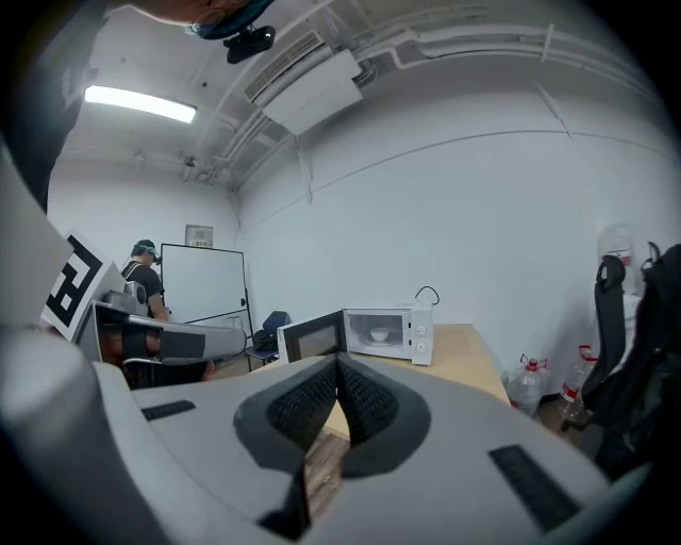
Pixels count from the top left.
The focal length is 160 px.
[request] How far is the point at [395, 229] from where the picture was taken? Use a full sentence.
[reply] The depth of the point at [395, 229] is 116.0 cm.
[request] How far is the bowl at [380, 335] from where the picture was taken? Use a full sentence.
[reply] The depth of the bowl at [380, 335] is 74.8 cm.
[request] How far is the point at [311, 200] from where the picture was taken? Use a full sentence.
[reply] The depth of the point at [311, 200] is 160.8 cm.
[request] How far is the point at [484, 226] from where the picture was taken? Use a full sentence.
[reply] The depth of the point at [484, 226] is 82.2 cm.
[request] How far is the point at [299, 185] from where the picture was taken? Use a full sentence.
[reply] The depth of the point at [299, 185] is 170.4 cm.
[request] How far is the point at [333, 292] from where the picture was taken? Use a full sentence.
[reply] The depth of the point at [333, 292] is 147.4 cm.
